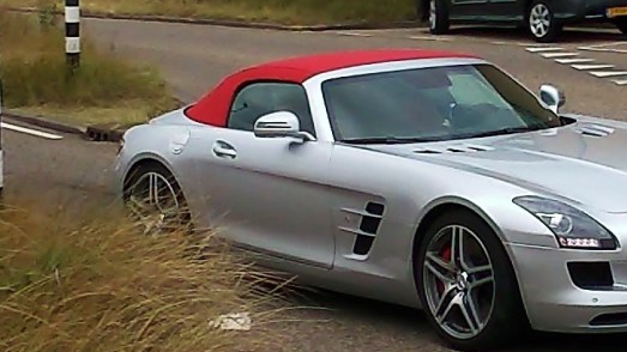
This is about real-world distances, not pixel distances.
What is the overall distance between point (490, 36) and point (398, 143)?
58.2 feet

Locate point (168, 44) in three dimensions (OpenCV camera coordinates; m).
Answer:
(-2.18, -1.99, 25.80)

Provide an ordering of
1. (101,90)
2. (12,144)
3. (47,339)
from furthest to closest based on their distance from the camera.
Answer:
(101,90)
(12,144)
(47,339)

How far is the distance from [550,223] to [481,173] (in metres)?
0.58

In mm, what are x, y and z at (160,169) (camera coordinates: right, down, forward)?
(-853, -38, 9579)

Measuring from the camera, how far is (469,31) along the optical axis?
88.0 ft

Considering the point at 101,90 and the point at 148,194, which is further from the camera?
the point at 101,90

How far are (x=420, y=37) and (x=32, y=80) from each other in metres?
9.43

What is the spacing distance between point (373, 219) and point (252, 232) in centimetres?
97

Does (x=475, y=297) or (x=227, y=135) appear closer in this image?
(x=475, y=297)

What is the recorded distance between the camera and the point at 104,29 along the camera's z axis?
29.5 m

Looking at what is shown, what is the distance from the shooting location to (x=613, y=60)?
21.5m

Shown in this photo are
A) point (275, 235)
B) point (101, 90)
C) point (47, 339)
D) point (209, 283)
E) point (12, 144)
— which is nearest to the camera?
point (47, 339)

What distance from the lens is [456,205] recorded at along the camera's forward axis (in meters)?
7.65

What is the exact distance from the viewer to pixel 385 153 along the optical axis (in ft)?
27.2

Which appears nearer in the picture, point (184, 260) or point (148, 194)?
point (184, 260)

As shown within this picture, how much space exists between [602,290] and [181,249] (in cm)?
186

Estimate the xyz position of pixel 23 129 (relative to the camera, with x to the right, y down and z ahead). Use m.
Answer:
(-2.69, -0.43, 16.06)

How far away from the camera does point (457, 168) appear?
7888 mm

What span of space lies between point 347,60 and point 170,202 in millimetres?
1241

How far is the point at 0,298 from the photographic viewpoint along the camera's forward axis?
6384 millimetres

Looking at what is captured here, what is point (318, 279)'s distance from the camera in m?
8.54

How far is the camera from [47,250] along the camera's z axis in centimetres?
695
